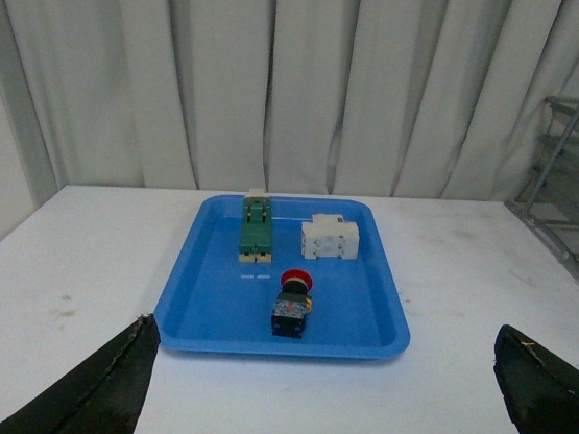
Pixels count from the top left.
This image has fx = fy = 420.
How far into the scene is the spot at pixel (x=361, y=236), counting from the camera?
613 mm
How far into the scene is the spot at pixel (x=571, y=260), counting from the camera?
583 mm
How far into the scene is the button at pixel (x=292, y=306), counting from the camera?
441 mm
How far into the scene is the spot at pixel (x=39, y=112), counting from the camera?
679 mm
How far into the scene is the spot at pixel (x=448, y=172), counting from the camera?
725 mm
